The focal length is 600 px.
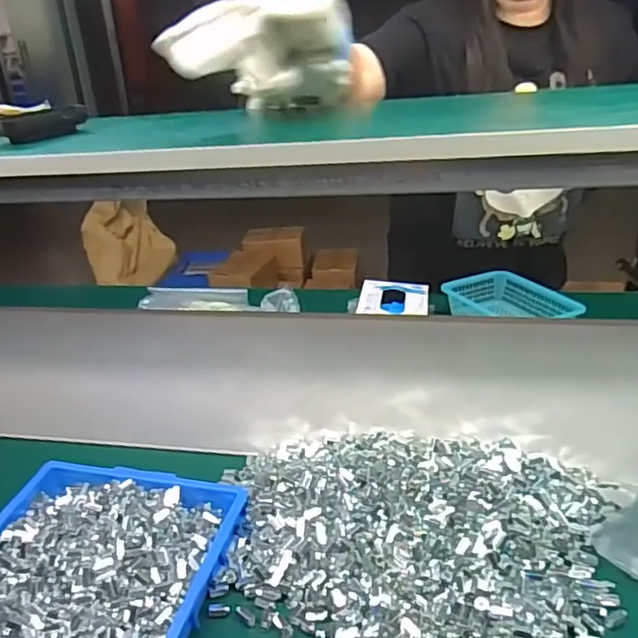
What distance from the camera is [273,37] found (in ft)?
1.91

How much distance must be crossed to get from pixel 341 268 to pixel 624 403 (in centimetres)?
199.6

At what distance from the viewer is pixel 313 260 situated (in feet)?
9.28

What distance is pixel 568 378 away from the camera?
82.0 centimetres

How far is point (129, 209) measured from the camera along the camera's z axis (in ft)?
9.09

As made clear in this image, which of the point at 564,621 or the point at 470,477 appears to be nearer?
the point at 564,621

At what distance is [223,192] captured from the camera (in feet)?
1.93

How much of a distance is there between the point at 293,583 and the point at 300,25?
0.56 m

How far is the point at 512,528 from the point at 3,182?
652mm

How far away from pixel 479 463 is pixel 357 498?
0.495ft

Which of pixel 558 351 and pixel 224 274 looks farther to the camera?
pixel 224 274

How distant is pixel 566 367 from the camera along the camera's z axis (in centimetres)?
81.8

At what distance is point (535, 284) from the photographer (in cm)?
122.3

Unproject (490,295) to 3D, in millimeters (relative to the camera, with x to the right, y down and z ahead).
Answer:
(339, -44, 1250)

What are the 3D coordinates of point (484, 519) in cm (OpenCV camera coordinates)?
(17.7, 21.8, 66.2)

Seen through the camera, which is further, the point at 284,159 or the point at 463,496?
the point at 463,496

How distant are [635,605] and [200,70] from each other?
691 millimetres

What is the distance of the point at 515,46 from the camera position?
1.10 m

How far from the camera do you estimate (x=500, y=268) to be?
122.7 centimetres

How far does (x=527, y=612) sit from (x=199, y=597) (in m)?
0.32

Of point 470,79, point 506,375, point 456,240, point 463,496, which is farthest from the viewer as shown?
point 456,240

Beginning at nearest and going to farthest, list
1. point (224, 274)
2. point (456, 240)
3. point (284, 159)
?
1. point (284, 159)
2. point (456, 240)
3. point (224, 274)

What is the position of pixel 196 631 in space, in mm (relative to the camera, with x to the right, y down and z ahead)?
(-125, 317, 585)
